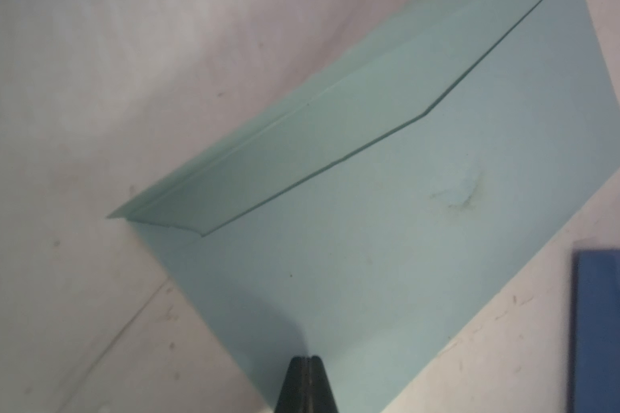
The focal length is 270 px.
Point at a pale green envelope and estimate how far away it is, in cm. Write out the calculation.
Pixel: (388, 233)
Endpoints: (320, 72), (502, 287)
Apparent size = √((502 - 320)² + (287 - 72)²) = 282 px
Real size ≈ 11.9 cm
Distance from the camera = focal length · real size / apparent size = 270 · 11.9 / 282 = 11.4 cm
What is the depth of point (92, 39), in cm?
8.0
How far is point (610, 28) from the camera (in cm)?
13.9
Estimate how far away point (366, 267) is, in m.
0.105
